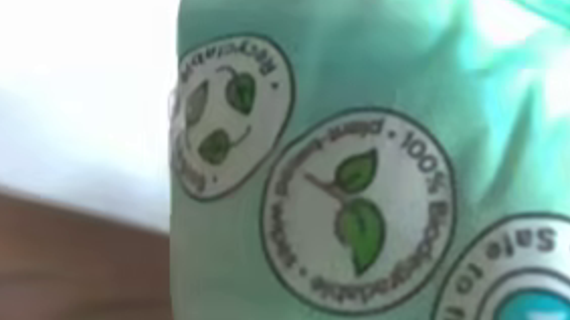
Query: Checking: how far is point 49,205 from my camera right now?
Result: 585 millimetres.
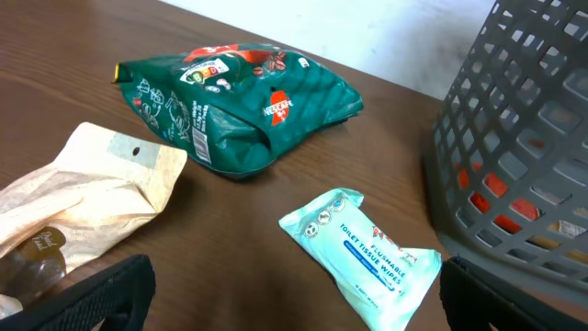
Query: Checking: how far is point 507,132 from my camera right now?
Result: 231 millimetres.
